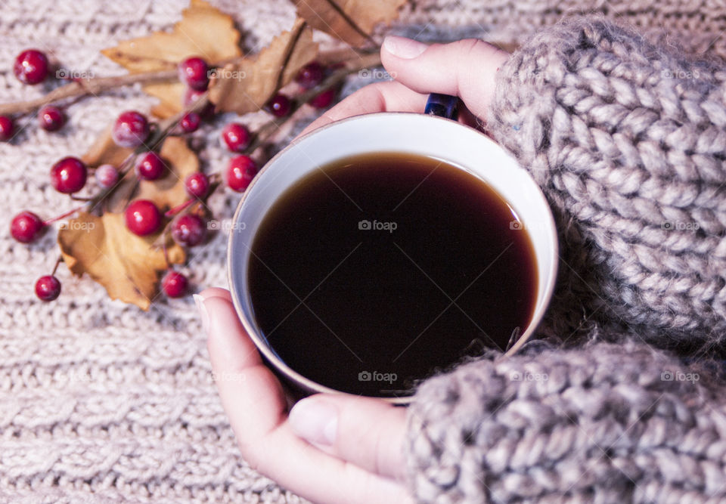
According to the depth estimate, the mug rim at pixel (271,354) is 0.280m from the camera.
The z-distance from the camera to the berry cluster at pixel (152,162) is 0.387m.
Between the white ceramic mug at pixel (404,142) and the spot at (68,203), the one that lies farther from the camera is the spot at (68,203).
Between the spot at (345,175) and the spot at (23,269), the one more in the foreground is the spot at (345,175).
